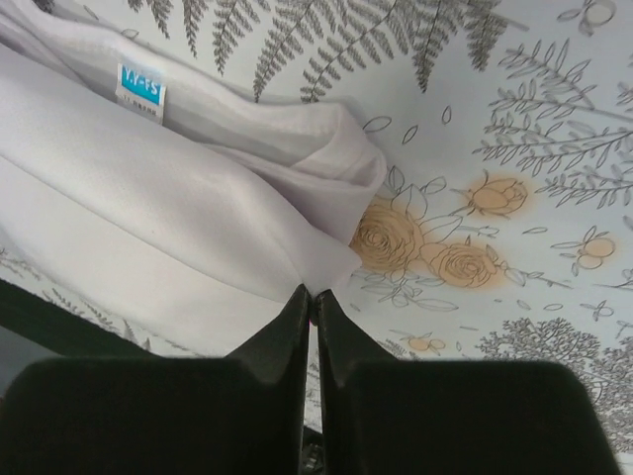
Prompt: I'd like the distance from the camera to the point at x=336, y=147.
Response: 151mm.

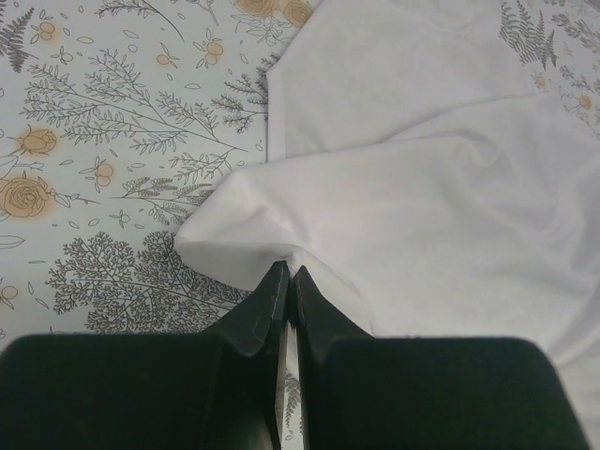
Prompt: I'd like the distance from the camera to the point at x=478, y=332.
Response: 338mm.

